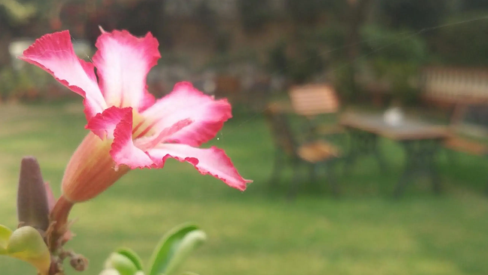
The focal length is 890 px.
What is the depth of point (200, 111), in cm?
20.9
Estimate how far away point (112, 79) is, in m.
0.203
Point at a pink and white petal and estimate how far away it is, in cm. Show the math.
Position in the image: (201, 161)
Edges: (149, 149), (251, 181)
Apparent size = sqrt((251 - 149)^2 + (181 - 149)^2) = 107 px
True size: about 2.3 cm
Distance = focal length * true size / apparent size = 890 * 2.3 / 107 = 19.1 cm
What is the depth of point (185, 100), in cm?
21.2
